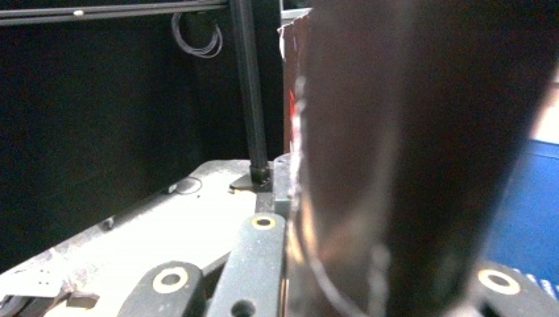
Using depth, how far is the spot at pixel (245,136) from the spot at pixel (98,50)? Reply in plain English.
Going straight from the spot at pixel (245,136) to the spot at pixel (98,50) covers 84.0 cm.

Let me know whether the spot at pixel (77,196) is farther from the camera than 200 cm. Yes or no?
no

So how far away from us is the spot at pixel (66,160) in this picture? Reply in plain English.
From the lens, the spot at pixel (66,160) is about 118.4 cm away.

